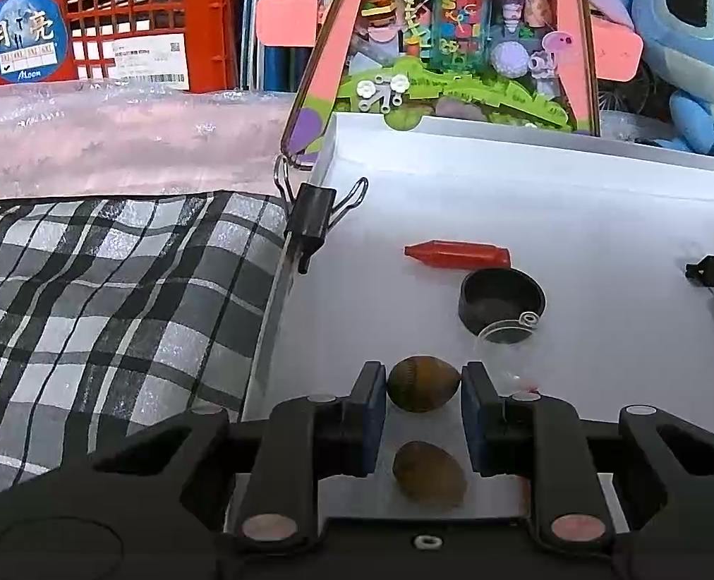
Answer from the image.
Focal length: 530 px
Give me the range from the camera to the spot at <62, 392>. I need it in cm.
Answer: about 16.8 cm
Give me the range from the camera to the spot at <604, 571>. I need it in cm.
Answer: about 5.0 cm
Give me the range from the camera to the spot at <461, 269>. I need it in cm.
Answer: about 22.3 cm
Give me the range from the camera to the spot at <417, 144>. I need it in cm.
Answer: about 27.2 cm
